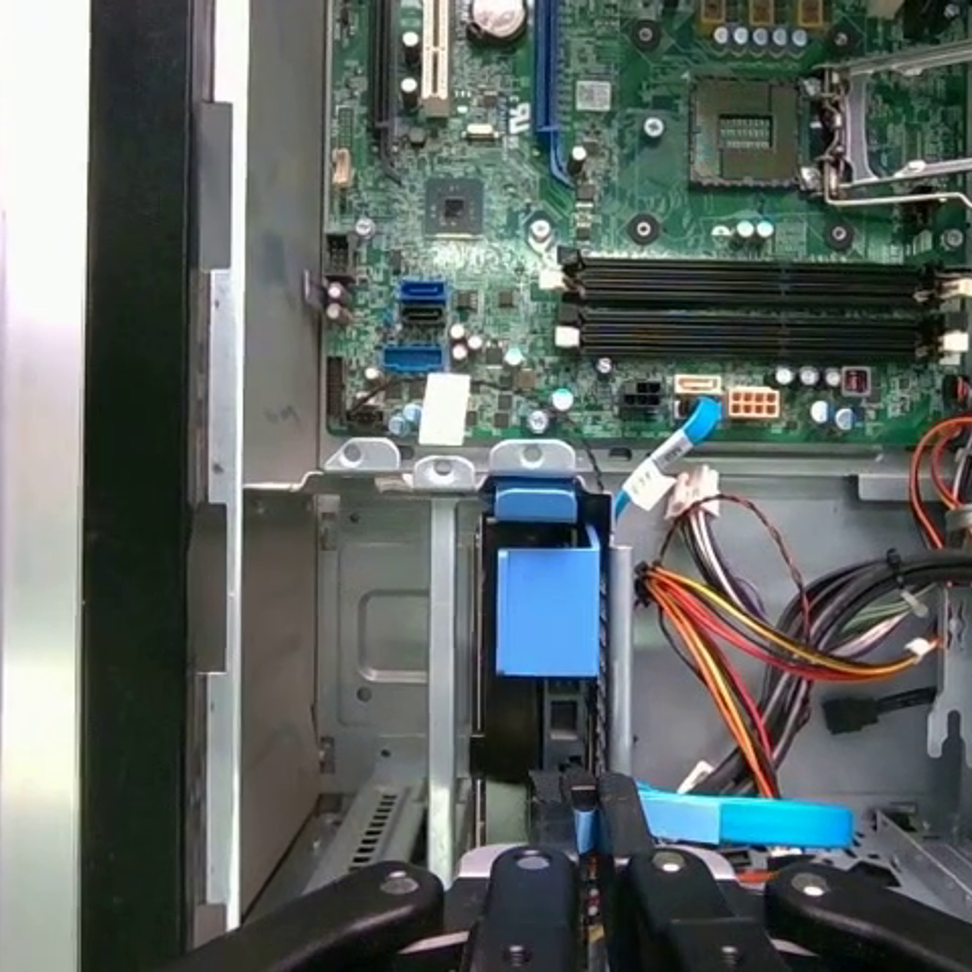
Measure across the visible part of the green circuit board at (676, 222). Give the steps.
True size ≈ 24.2 cm
Edges: (327, 222), (966, 222)
Size in pixels = 966 − 327 = 639 px
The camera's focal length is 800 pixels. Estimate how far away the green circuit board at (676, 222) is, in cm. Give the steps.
Distance = focal length × true size ÷ size in pixels = 800 × 24.2 ÷ 639 = 30.3 cm
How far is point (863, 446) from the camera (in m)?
0.307
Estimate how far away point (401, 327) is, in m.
0.299
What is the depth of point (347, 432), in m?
0.299
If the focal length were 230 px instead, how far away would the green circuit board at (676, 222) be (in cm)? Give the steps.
Distance = focal length × true size ÷ size in pixels = 230 × 24.2 ÷ 639 = 8.7 cm
